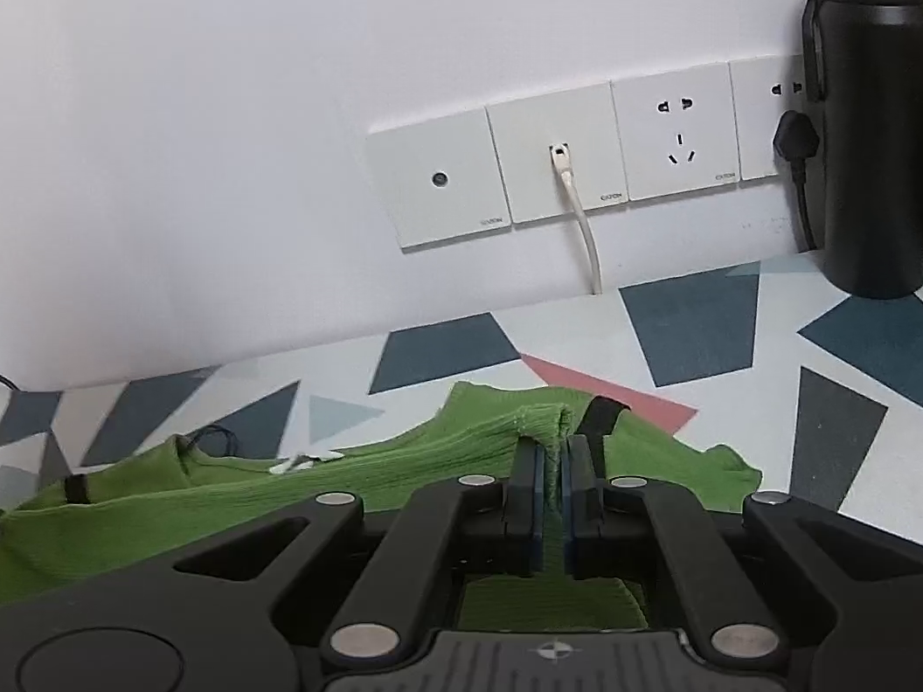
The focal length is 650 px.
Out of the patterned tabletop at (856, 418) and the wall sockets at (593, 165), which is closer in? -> The patterned tabletop.
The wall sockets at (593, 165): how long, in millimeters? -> 289 mm.
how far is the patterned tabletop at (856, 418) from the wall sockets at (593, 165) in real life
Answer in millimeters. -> 239 mm.
